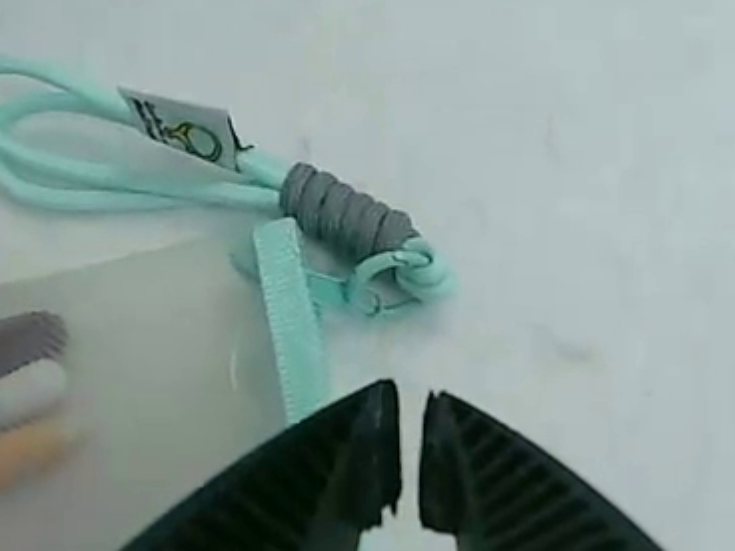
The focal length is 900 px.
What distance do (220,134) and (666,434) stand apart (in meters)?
0.137

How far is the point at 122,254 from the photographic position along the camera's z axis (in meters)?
0.252

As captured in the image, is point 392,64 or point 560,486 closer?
point 560,486

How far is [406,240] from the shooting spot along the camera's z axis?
225mm

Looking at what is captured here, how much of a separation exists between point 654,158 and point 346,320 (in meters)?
0.094

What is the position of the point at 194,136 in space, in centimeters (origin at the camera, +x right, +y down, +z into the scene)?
(-4.6, -3.7, 24.7)

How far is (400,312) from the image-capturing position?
233 millimetres

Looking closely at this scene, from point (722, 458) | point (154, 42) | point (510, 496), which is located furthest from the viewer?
point (154, 42)

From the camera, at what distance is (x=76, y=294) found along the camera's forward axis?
0.250 metres

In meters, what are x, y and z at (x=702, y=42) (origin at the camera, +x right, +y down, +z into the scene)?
(0.095, -0.066, 0.249)

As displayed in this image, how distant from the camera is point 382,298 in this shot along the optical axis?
234 mm

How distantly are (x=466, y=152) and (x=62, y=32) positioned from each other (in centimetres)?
13.2

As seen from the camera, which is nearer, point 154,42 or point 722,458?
point 722,458

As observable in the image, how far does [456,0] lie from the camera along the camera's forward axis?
0.878 feet

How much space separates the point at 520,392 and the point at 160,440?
0.296 ft

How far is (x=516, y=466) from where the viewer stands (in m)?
0.115

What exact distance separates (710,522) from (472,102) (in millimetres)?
127

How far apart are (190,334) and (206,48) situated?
0.090 meters

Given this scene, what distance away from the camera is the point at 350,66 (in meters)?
0.264

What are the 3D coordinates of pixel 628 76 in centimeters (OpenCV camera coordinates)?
(7.4, -5.6, 24.9)

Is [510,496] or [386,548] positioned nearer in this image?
[510,496]

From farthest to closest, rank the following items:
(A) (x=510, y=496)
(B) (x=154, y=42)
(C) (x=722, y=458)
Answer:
(B) (x=154, y=42) > (C) (x=722, y=458) > (A) (x=510, y=496)

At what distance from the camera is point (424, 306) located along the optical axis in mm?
233
